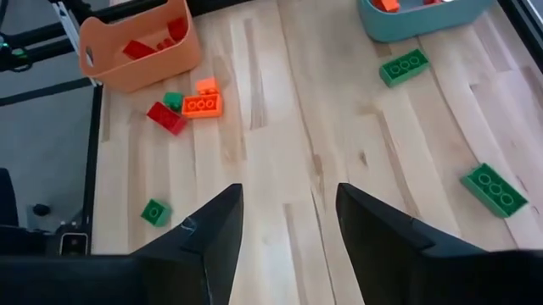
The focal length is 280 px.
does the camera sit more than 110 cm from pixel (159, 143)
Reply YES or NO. NO
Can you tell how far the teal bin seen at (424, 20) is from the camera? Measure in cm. 40.9 cm
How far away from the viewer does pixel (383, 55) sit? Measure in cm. 45.3 cm
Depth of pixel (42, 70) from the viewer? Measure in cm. 182.8 cm
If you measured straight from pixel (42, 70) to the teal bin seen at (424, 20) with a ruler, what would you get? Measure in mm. 2282 mm
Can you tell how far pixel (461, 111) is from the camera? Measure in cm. 40.0 cm
